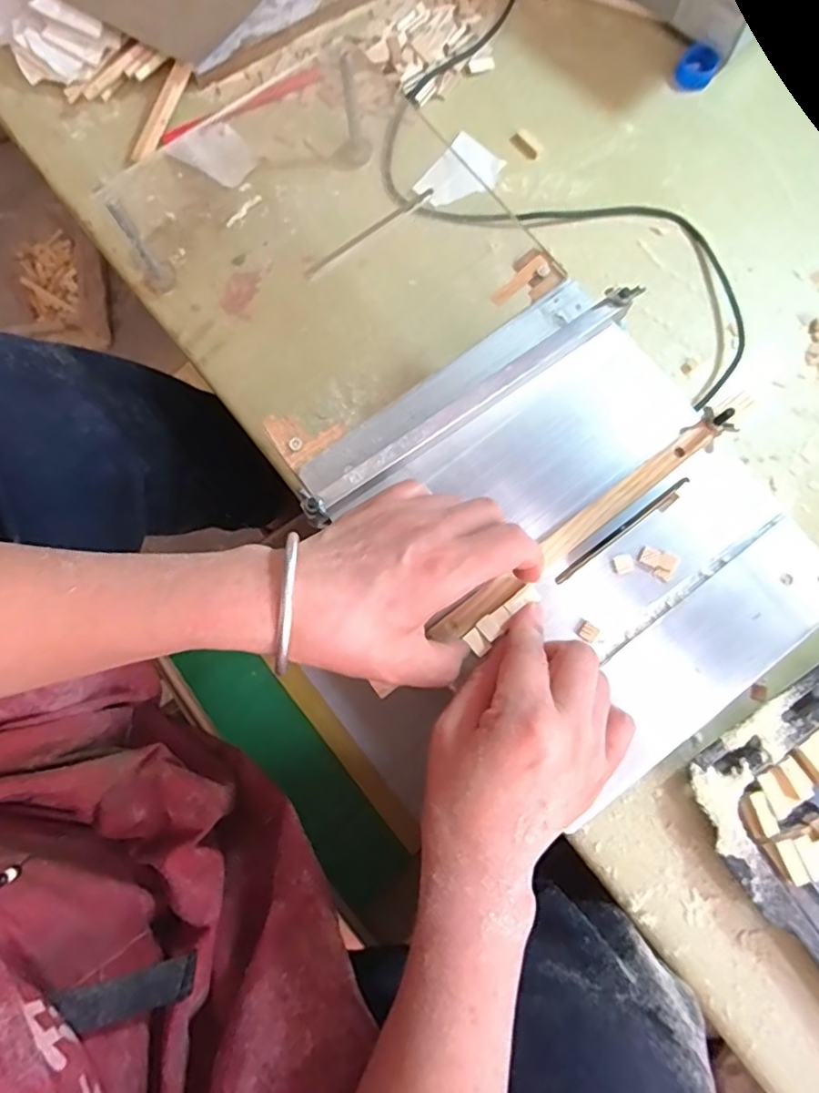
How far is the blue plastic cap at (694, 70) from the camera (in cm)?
52.6
